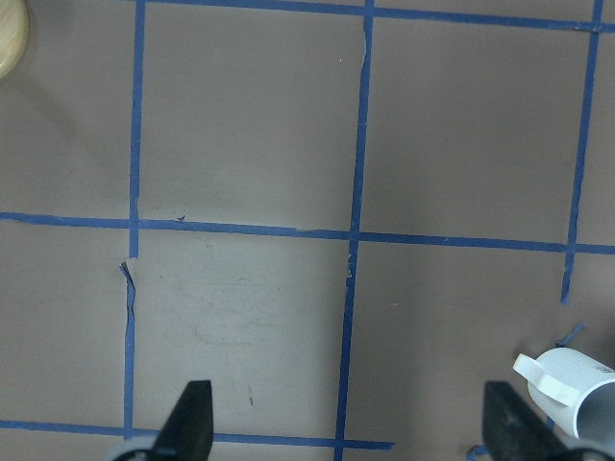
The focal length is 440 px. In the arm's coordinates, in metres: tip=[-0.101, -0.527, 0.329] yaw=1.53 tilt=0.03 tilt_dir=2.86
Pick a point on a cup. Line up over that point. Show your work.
Cup: pixel (571, 386)
Going straight down, the gripper lands at: (319, 261)
Gap right in the picture ≈ 0.237 m
Gap up in the picture ≈ -0.110 m
Picture right, in the arm's axes = (cos(yaw), sin(yaw)) = (cos(1.53), sin(1.53)) = (0.041, 0.999)
Picture up, in the arm's axes = (-sin(yaw), cos(yaw)) = (-0.999, 0.041)
Move = gap right · picture right + gap up · picture up = 0.237 · (0.041, 0.999) + (-0.110) · (-0.999, 0.041) = (0.120, 0.232) m
New position = tip + move = (-0.101, -0.527) + (0.120, 0.232) = (0.019, -0.295) m
Distance to move = √(0.120² + 0.232²) = 0.261 m
Lined up to begin with (within 0.02 m)? 0.261 ≥ 0.02, so no
